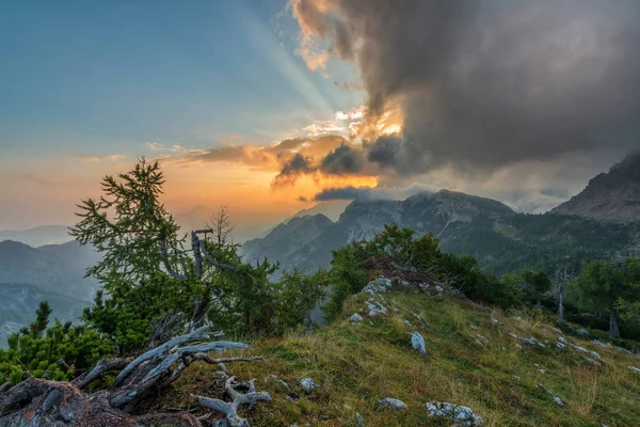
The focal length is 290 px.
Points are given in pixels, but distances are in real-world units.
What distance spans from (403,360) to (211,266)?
10.5 m

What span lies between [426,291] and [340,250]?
35.8ft

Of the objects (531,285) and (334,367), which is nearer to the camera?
(334,367)

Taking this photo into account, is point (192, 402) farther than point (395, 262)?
No

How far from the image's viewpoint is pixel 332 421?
16.9 feet

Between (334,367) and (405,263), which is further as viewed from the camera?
(405,263)

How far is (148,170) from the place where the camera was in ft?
45.6

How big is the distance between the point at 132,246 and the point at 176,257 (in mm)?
1982

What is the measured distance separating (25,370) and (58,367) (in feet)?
1.27

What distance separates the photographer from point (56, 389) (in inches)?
140

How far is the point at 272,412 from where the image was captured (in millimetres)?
4824

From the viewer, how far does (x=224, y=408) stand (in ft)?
14.2

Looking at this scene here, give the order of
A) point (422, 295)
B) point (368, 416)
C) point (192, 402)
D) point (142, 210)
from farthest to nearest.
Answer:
point (422, 295)
point (142, 210)
point (368, 416)
point (192, 402)

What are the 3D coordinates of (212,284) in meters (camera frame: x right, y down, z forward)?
(-3.81, 2.52, 10.23)

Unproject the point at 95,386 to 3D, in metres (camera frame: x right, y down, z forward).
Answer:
(-3.79, 2.93, 4.86)

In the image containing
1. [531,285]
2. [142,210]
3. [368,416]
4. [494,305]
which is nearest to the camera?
[368,416]

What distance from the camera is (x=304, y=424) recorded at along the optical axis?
4852 millimetres

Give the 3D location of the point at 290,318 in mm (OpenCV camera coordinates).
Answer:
(-1732, 6203, 16984)

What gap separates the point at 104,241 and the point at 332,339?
1146cm

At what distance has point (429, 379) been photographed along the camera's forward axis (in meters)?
8.01

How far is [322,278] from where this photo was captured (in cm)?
2116

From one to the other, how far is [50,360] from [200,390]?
2561mm

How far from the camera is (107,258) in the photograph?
525 inches
